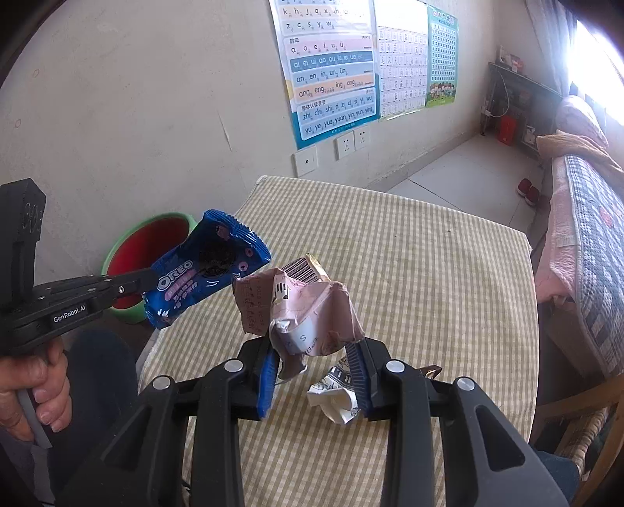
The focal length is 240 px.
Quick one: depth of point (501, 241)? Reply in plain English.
The camera is 317 mm from point (501, 241).
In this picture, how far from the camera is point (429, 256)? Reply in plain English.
About 321 mm.
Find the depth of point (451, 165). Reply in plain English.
It's about 1235 mm away.
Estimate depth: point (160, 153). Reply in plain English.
Roughly 429 mm from the viewpoint.
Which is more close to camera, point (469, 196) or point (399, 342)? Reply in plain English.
Point (399, 342), I think.
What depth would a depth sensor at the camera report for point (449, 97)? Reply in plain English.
Depth: 982 mm.
